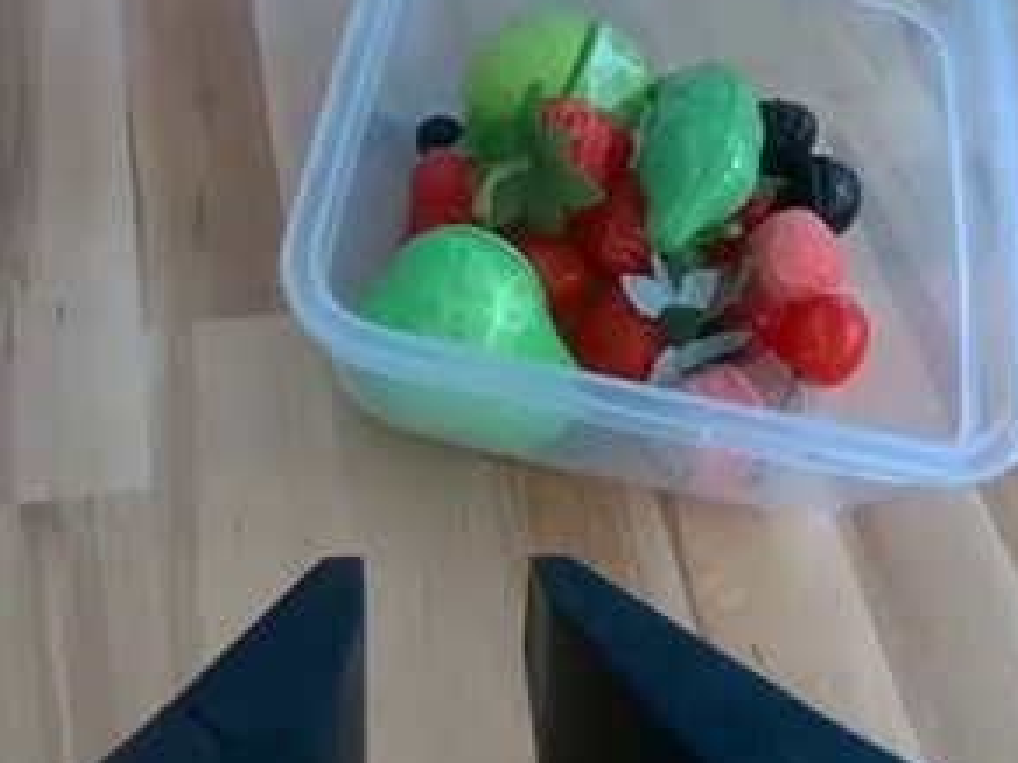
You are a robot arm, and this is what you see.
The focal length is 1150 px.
Q1. If things can only be pushed leftward in the camera's view, which of the strawberry seen at x=446, y=166 or the red berry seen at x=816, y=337 should be pushed to widen the gap between them?
A1. the strawberry

Q2. If I poke the red berry on its right side, will it slide toward the centre of the photo?
A2. yes

